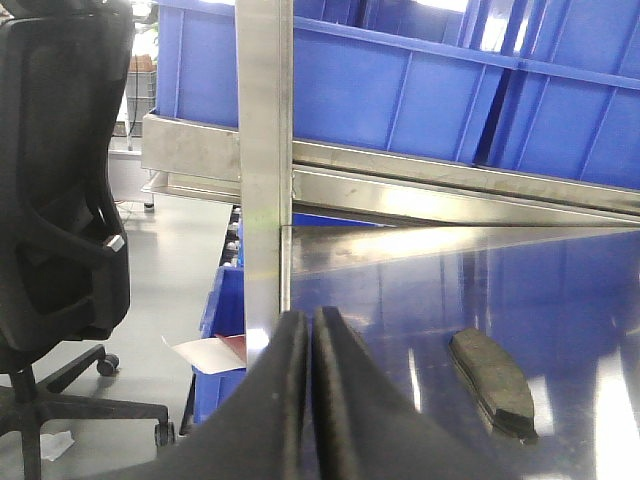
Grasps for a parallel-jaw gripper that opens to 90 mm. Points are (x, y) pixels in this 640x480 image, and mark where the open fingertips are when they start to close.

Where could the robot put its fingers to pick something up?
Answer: [[453, 380], [531, 377]]

